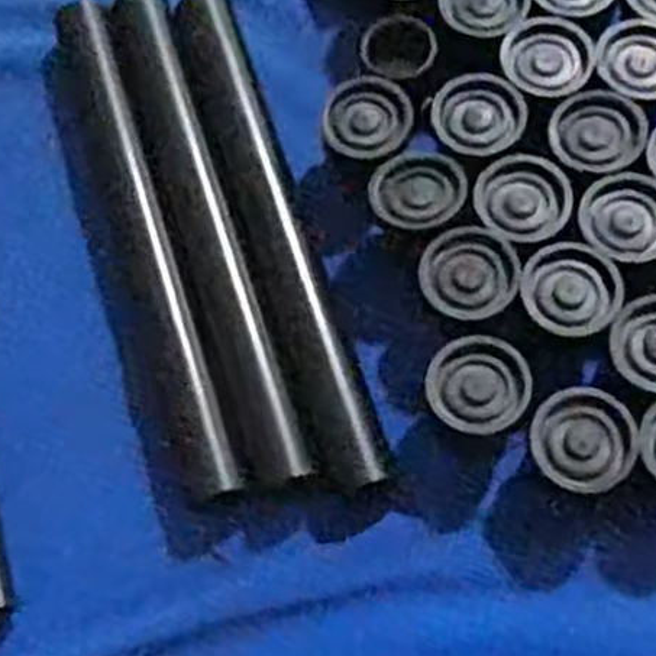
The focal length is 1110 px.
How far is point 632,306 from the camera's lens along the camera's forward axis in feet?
1.289

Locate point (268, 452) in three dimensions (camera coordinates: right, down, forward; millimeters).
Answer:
(-21, 44, 395)

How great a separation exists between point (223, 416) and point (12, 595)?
0.098 m

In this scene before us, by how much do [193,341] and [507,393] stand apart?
0.382 ft

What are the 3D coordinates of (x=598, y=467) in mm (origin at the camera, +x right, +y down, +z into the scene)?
(91, 47, 376)

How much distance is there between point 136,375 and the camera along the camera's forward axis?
41.6cm

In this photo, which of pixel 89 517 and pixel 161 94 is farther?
pixel 161 94

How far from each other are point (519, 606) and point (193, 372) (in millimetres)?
142

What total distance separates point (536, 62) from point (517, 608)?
0.671 ft

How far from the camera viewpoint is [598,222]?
40.5 centimetres

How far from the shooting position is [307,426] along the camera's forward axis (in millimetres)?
398

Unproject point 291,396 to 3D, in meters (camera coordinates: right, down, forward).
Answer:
(-0.013, 0.025, 0.403)

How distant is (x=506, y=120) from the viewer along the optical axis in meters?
0.421

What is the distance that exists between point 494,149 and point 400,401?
0.101m

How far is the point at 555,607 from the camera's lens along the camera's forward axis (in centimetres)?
38.9

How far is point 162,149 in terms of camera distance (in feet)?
1.448

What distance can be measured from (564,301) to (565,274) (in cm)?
1.0

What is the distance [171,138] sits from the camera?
443 millimetres

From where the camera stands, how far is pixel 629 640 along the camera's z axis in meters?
0.382
